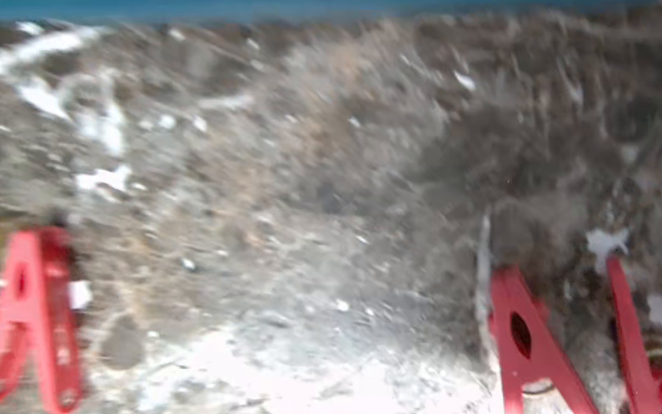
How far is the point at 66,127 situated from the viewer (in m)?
0.20

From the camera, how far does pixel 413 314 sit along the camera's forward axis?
0.554 ft

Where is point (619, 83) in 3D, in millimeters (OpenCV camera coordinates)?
(81, -32, 145)

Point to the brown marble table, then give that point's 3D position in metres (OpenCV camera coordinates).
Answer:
(306, 151), at (-0.006, -0.017, 0.175)

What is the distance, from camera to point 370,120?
16.8 cm

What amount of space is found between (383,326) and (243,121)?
0.241 ft

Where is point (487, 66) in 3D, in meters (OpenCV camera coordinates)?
(0.046, -0.038, 0.156)

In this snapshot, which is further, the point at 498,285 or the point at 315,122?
the point at 315,122

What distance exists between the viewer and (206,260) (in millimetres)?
189

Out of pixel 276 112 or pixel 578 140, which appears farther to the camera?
pixel 276 112

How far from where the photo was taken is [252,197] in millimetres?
182

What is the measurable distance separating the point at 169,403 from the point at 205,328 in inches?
1.03

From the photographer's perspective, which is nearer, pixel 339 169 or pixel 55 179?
pixel 339 169

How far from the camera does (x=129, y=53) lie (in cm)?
19.2

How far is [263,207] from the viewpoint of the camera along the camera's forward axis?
0.594 ft

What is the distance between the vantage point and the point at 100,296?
0.20 meters

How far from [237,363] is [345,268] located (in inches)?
1.80
